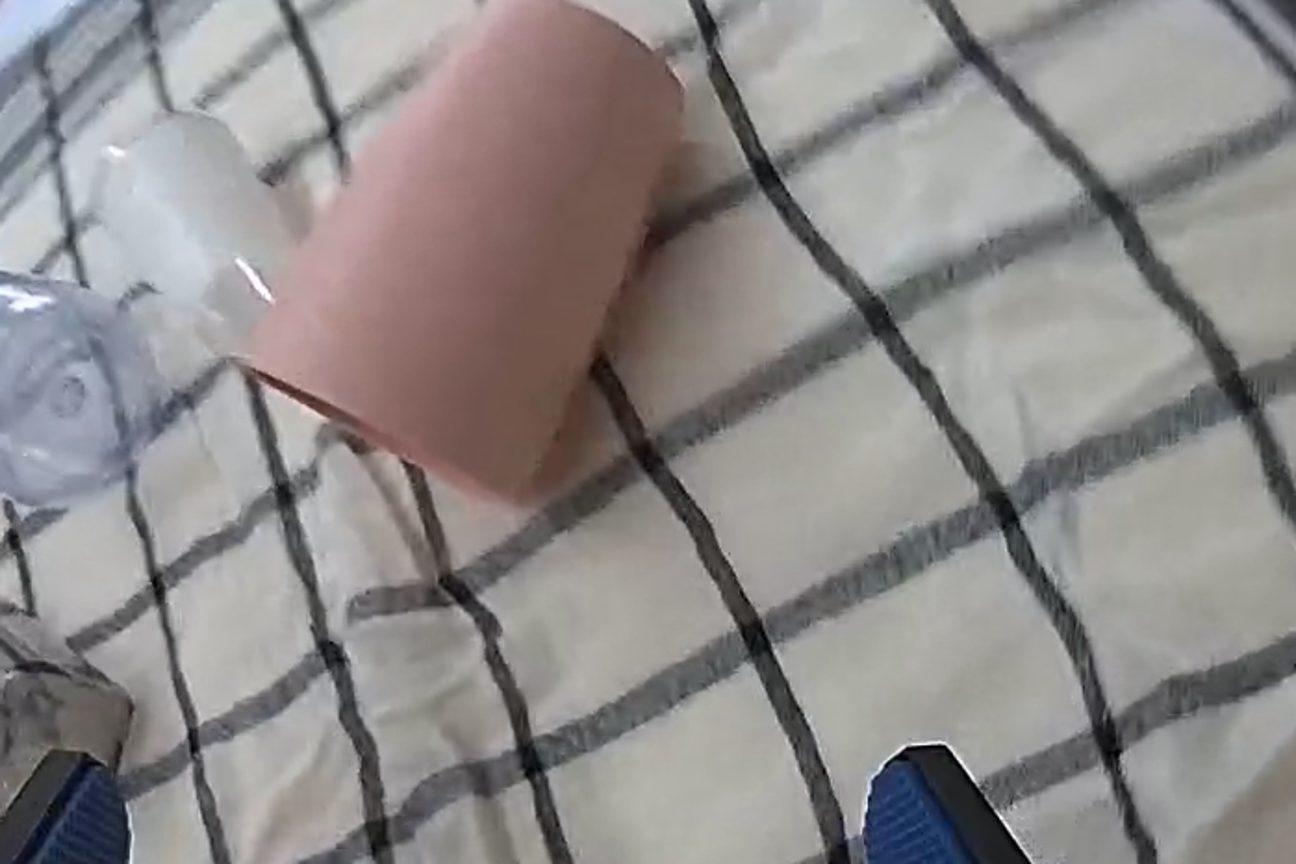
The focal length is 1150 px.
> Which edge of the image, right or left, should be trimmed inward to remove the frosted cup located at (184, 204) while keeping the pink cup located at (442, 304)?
left
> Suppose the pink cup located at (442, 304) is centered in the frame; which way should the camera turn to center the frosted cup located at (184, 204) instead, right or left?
left
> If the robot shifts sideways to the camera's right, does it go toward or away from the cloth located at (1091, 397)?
toward
